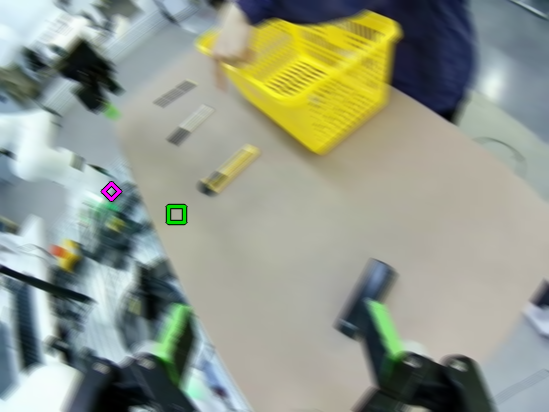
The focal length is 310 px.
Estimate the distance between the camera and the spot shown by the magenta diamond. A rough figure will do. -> 96 cm.
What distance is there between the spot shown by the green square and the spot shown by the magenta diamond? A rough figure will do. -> 47 cm.
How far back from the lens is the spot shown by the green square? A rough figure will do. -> 64 cm.
